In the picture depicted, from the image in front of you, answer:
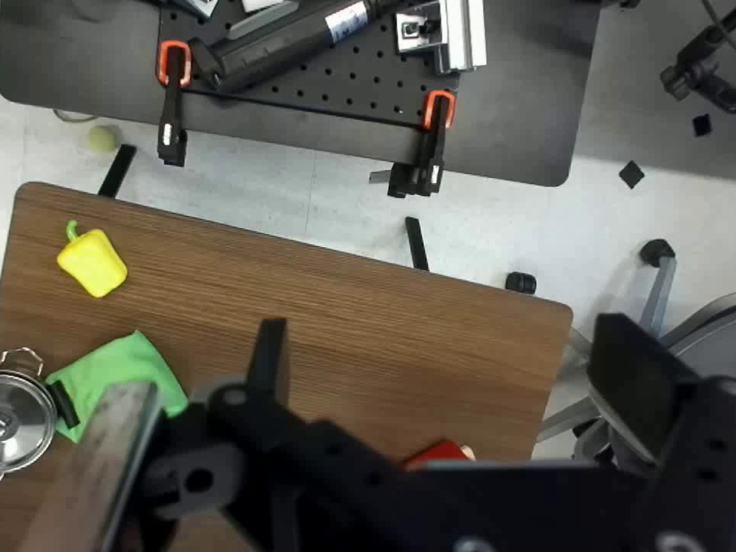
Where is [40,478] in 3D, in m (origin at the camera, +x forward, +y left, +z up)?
(0.576, 0.342, -0.212)

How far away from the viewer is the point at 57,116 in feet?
3.822

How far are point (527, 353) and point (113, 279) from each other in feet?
1.538

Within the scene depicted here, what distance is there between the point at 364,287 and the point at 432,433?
0.197 metres

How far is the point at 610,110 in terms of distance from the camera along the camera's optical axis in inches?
55.91

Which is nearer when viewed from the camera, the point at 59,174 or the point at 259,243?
the point at 259,243

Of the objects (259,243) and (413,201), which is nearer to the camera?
(259,243)

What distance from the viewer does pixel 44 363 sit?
564 millimetres

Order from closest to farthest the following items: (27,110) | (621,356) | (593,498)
(593,498), (621,356), (27,110)

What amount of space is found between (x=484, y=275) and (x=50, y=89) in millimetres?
1093

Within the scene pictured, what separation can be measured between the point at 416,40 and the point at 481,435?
456 millimetres

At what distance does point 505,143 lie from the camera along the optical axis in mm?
634

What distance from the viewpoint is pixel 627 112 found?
143.0cm

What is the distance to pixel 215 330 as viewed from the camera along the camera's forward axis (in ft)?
1.952

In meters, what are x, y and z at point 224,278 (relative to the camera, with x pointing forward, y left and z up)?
(0.590, 0.152, -0.003)

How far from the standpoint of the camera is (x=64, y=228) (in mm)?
549

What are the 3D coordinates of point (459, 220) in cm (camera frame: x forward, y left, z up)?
(139.0, -22.4, 13.7)

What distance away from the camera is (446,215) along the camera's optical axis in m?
1.381

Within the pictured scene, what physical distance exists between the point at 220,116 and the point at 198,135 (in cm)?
71.4

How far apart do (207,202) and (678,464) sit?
1255 mm

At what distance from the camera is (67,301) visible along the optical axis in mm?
560

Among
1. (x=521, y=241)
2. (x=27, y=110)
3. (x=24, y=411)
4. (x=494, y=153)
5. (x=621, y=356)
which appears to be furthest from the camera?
(x=521, y=241)

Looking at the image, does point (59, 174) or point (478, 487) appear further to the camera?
point (59, 174)
